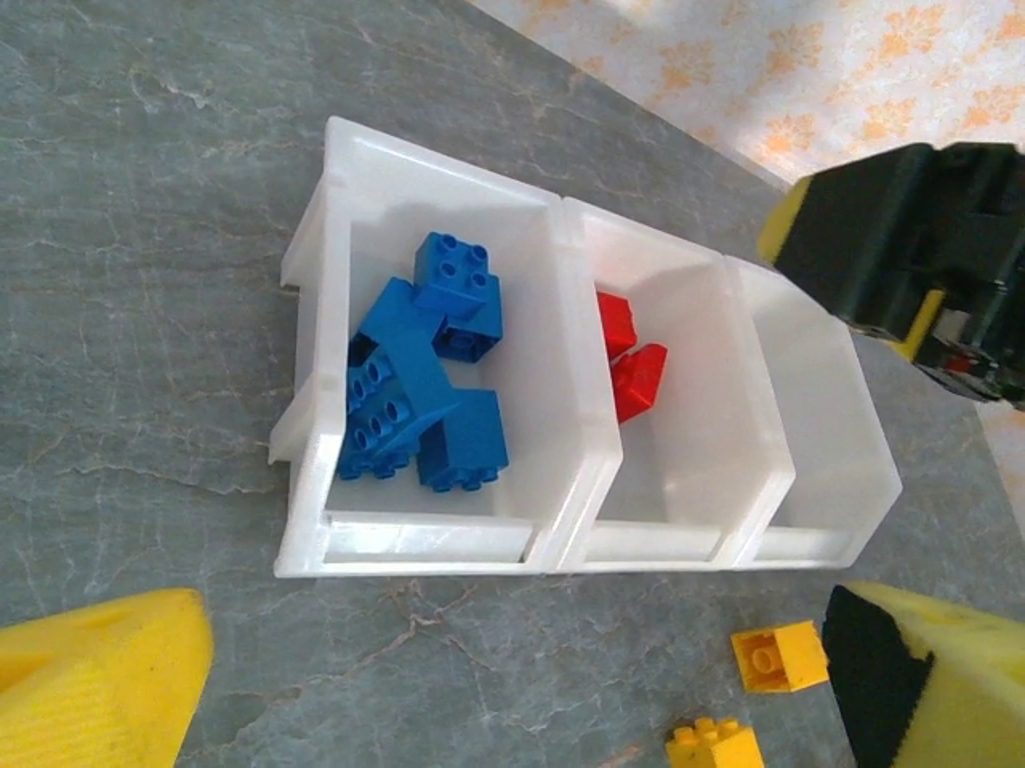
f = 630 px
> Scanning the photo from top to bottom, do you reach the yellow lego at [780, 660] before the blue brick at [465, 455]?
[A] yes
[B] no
[B] no
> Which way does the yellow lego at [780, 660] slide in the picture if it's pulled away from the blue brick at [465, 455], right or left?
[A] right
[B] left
[A] right
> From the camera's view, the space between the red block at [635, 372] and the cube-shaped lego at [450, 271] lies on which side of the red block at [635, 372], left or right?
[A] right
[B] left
[B] left
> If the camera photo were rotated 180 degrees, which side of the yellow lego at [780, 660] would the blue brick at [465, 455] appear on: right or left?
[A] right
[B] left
[A] right
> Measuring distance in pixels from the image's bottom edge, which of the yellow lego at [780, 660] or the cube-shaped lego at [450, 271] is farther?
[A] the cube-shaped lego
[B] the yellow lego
[A] the cube-shaped lego
